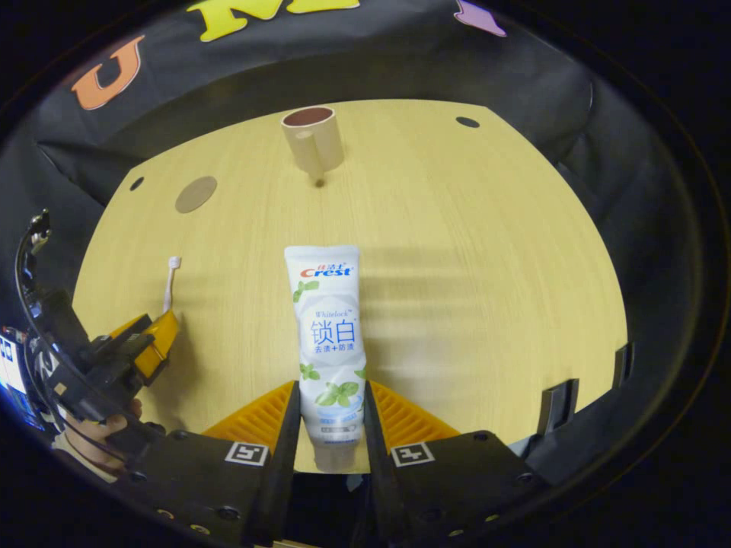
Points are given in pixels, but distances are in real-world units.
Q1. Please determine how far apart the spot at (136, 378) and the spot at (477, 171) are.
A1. Around 50.1 centimetres.

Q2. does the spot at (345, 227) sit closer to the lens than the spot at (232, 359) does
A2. No.

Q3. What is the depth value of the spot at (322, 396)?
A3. Around 10.6 centimetres.

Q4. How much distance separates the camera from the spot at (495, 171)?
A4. Around 31.4 centimetres.

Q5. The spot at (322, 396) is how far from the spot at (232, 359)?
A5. Around 16.0 centimetres.

